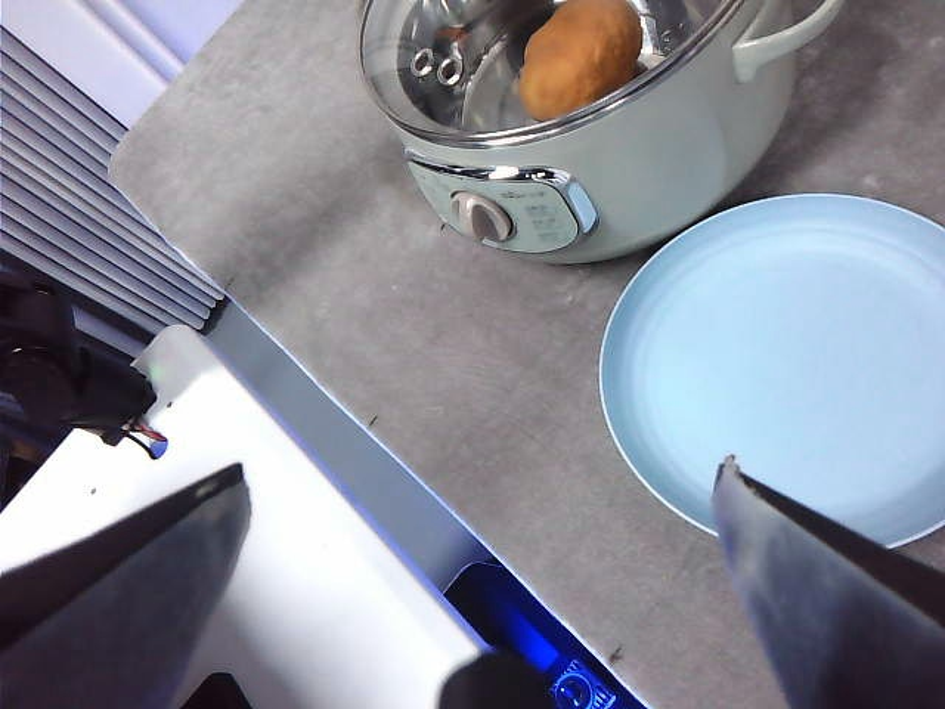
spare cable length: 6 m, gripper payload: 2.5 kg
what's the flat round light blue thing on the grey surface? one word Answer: Plate
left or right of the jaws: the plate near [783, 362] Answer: right
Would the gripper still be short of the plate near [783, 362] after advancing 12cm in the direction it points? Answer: Yes.
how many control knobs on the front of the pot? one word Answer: One
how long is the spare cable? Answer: 6 m
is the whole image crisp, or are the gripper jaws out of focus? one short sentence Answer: The gripper jaws in the foreground look blurry.
